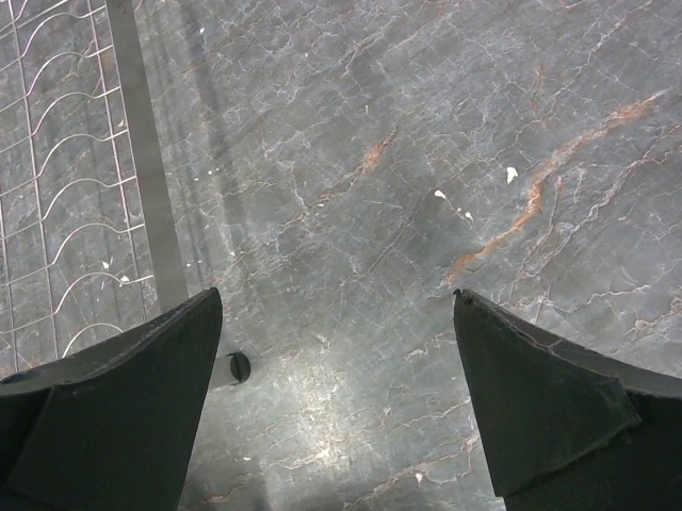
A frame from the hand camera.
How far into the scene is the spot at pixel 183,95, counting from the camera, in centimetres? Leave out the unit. 35.9
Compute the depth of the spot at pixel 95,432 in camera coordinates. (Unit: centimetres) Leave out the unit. 7.3
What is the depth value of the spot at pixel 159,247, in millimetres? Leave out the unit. 345
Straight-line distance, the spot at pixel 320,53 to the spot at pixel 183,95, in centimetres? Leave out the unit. 12.6
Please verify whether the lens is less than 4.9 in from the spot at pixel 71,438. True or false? True.
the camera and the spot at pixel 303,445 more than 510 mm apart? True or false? False.
